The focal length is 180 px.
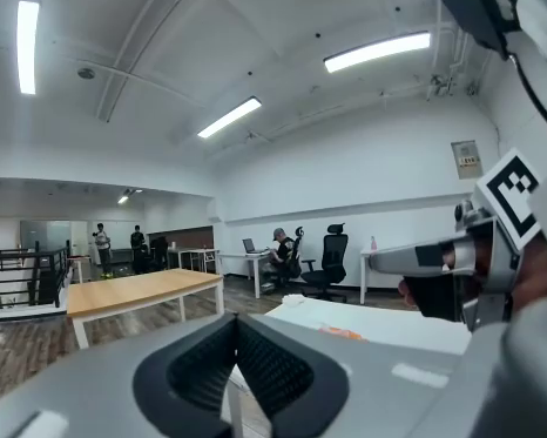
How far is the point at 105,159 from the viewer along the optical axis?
1.894 m

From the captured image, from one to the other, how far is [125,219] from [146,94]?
143.94 inches

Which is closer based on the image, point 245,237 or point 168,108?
point 168,108

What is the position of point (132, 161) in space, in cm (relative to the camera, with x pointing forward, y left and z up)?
(228.4, 228.0, 101.6)

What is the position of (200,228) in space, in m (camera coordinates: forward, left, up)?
(4.322, 1.896, -0.235)

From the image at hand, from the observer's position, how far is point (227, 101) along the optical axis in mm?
2403

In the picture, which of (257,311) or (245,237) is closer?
(257,311)

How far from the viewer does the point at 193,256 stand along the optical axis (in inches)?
167.09

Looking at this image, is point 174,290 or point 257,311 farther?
point 257,311

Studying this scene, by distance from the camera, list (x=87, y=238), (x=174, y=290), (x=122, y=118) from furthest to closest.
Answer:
(x=87, y=238) > (x=122, y=118) > (x=174, y=290)

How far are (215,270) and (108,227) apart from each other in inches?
131.05

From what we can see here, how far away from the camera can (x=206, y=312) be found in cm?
202.6

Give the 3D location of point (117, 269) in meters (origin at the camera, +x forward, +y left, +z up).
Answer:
(3.628, 4.285, -1.403)

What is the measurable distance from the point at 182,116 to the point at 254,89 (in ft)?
4.197

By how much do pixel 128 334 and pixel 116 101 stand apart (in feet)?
10.277

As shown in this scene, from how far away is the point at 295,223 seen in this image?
316.3 cm

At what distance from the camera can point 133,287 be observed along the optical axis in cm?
95.6

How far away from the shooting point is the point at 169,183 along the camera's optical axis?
9.487ft

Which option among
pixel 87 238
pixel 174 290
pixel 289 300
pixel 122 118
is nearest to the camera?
pixel 289 300

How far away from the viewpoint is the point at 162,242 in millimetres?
3539

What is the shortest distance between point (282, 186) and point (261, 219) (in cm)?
78.0

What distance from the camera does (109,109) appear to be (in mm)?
1751

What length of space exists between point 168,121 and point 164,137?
44.6cm
